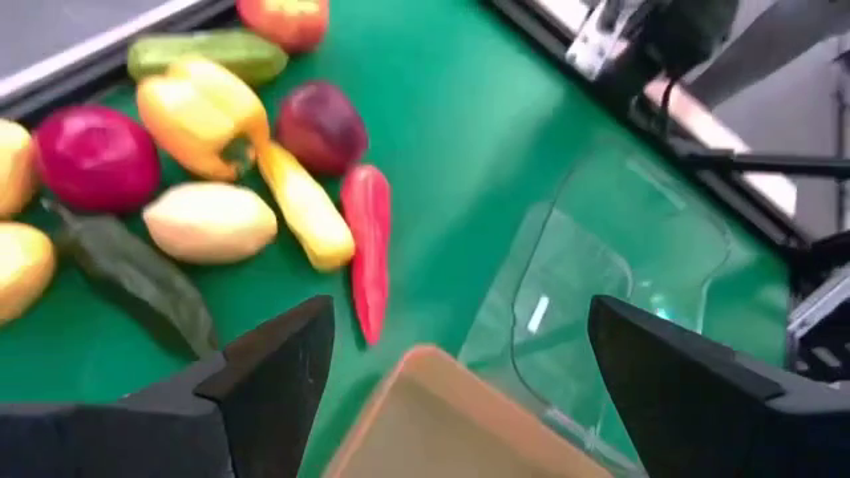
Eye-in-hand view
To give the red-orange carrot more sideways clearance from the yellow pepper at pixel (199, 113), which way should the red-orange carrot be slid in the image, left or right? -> Right
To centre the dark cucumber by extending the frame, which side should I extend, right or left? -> Left
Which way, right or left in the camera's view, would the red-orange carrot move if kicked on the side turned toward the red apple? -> Right
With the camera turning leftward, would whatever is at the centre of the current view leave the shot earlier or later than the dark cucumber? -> Earlier
